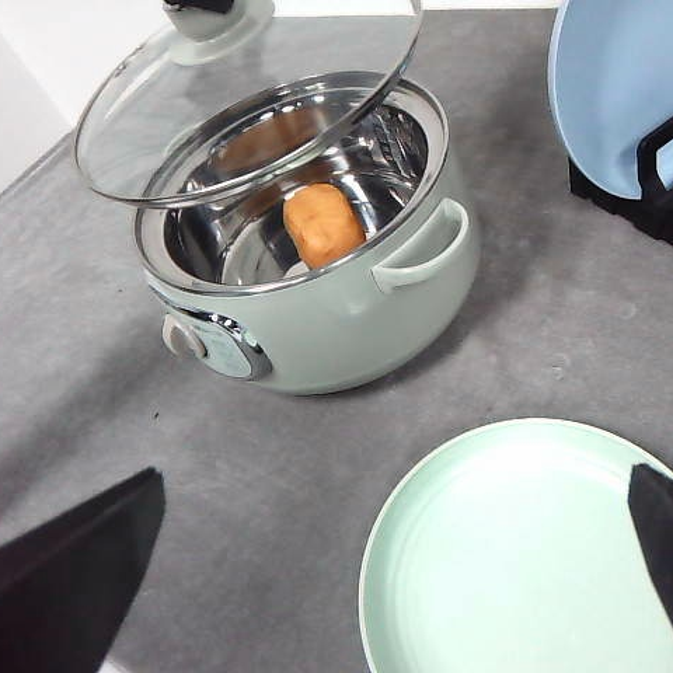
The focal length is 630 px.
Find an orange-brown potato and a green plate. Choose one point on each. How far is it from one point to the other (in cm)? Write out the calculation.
Orange-brown potato: at (323, 225), depth ≈ 46.7 cm
Green plate: at (504, 567), depth ≈ 37.1 cm
Offset in the image plane ≈ 24.6 cm
Depth offset = 46.7 − 37.1 = 9.6 cm
Total distance = √(offset in the image plane² + depth offset²) = √(24.6² + 9.6²) = 26.4 cm
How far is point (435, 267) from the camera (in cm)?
37.9
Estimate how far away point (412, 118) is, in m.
0.466
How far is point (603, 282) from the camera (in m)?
0.486
